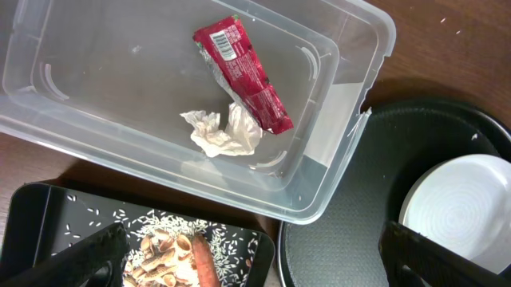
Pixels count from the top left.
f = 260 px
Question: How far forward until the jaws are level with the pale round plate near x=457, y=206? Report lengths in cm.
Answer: Approx. 21.0 centimeters

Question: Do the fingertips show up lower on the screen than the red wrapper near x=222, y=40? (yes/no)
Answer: Yes

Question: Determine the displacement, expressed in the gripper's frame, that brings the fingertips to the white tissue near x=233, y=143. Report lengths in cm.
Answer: 2.3 centimeters to the left; 4.7 centimeters down; 17.4 centimeters forward

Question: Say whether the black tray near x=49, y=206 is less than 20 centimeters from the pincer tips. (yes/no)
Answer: No

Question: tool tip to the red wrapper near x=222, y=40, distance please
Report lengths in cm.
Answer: Approx. 22.8 centimeters

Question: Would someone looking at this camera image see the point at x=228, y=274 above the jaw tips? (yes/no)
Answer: No

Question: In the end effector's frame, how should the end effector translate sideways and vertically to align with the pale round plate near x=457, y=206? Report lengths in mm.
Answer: 278 millimeters to the right; 160 millimeters down

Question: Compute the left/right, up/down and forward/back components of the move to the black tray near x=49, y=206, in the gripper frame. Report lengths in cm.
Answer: 23.3 centimeters to the left; 11.8 centimeters down; 15.7 centimeters forward

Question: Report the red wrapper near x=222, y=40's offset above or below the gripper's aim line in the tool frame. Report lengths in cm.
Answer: 5.1 centimeters up

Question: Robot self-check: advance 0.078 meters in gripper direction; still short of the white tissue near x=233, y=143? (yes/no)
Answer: Yes

